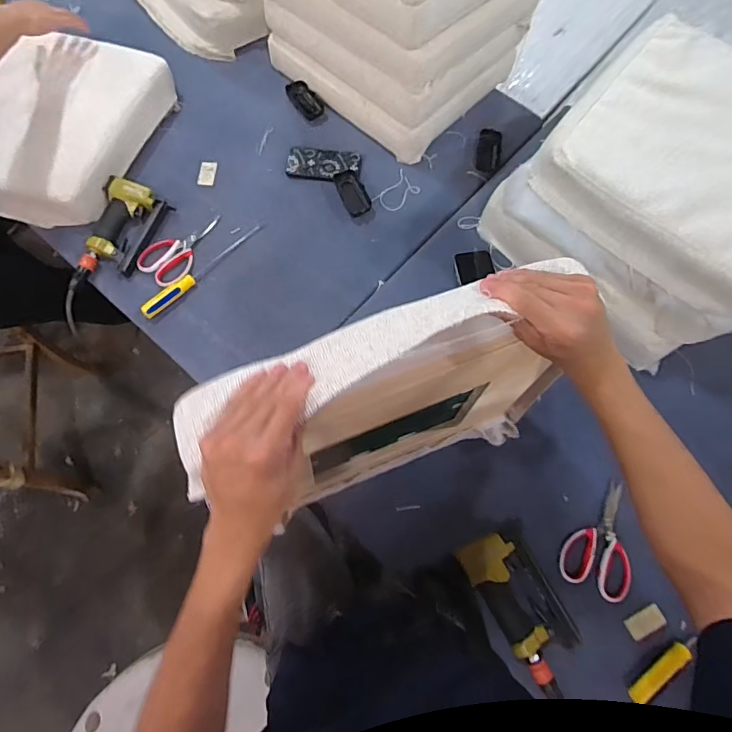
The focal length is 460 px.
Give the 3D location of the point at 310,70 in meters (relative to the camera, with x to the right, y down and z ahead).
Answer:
(-0.130, -0.689, 1.078)

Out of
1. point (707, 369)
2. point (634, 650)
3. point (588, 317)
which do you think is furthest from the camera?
point (707, 369)

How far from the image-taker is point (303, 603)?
25.91 inches

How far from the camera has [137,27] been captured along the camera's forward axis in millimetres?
1196

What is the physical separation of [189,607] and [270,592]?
1.168 feet

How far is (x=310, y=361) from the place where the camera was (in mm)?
409

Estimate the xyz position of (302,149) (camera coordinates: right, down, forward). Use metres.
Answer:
(-0.145, -0.493, 1.049)

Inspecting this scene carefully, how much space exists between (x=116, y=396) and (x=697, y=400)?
1.683m

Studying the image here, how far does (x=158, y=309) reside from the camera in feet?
2.903

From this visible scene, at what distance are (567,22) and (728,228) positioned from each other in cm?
120.0

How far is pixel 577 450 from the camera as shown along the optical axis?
80.5 centimetres

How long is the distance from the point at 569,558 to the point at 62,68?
140.0 centimetres

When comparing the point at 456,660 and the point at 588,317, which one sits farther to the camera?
the point at 456,660

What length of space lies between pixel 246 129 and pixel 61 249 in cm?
48.3

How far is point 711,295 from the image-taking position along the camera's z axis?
725 millimetres

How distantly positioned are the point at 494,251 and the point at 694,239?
36.0 cm

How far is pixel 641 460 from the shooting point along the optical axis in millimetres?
421

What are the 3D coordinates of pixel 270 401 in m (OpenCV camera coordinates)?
(-0.075, 0.028, 0.364)

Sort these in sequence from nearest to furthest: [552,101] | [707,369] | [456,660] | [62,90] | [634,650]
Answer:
[456,660], [634,650], [707,369], [62,90], [552,101]

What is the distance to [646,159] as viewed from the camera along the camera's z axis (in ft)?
2.502

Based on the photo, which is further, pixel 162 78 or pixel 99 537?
pixel 99 537

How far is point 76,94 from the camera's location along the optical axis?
0.972 m

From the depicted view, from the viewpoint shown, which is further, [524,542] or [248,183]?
[248,183]
